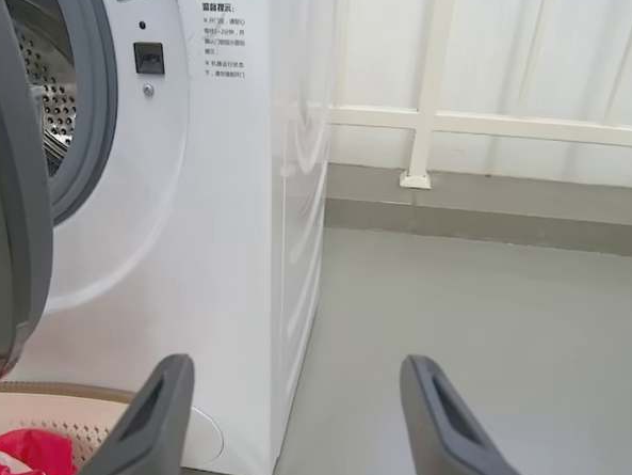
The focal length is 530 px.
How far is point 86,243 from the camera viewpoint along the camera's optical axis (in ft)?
1.606

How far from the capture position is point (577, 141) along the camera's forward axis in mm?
1294

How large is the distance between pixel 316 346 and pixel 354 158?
0.715 metres

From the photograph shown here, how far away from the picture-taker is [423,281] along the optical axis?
1.095 m

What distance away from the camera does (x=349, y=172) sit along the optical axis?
1428 millimetres

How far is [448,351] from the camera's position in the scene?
2.877 ft

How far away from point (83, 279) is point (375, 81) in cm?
103.4

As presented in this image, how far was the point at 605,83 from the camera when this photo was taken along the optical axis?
130.7 cm

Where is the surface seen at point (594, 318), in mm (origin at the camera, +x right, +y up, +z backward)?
(514, -151, -992)

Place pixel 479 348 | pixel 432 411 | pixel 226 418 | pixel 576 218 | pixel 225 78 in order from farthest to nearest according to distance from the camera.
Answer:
1. pixel 576 218
2. pixel 479 348
3. pixel 226 418
4. pixel 225 78
5. pixel 432 411

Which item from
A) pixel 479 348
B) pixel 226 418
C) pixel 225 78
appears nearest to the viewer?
pixel 225 78

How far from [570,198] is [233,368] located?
112.0 cm

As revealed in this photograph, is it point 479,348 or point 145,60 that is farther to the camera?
point 479,348

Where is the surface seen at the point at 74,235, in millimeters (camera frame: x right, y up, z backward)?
(-230, 3, -490)

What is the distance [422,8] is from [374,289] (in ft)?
2.218

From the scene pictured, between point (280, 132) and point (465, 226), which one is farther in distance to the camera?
point (465, 226)

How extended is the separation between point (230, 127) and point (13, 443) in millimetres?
412

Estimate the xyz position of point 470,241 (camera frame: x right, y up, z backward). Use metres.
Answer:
(0.359, -0.013, -1.273)

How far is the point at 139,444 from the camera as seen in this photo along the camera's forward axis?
0.077 metres

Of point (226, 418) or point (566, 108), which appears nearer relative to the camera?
point (226, 418)

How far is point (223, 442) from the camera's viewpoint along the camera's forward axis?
557 mm

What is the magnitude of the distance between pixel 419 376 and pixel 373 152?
1373 mm

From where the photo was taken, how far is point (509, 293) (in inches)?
42.10
